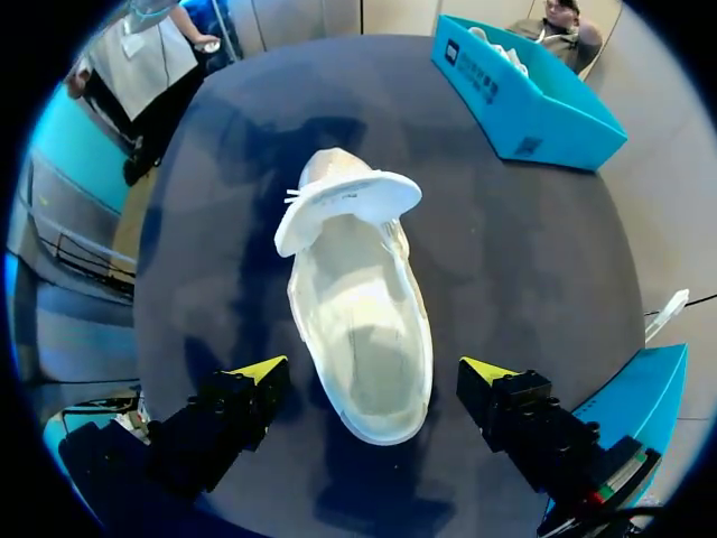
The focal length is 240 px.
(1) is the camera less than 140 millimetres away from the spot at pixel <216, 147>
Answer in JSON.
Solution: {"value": false}
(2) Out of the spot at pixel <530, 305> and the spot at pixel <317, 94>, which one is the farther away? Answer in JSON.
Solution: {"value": "spot at pixel <317, 94>"}
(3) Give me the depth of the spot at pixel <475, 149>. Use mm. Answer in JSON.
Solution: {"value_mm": 304}
